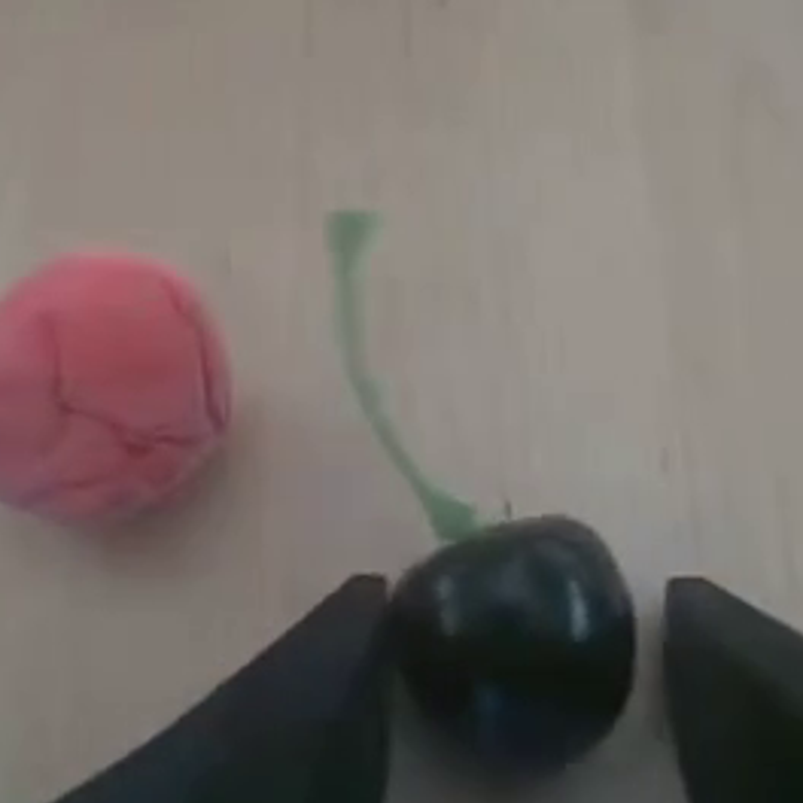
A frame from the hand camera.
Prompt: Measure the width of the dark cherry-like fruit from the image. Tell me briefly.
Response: Maybe 21 mm.

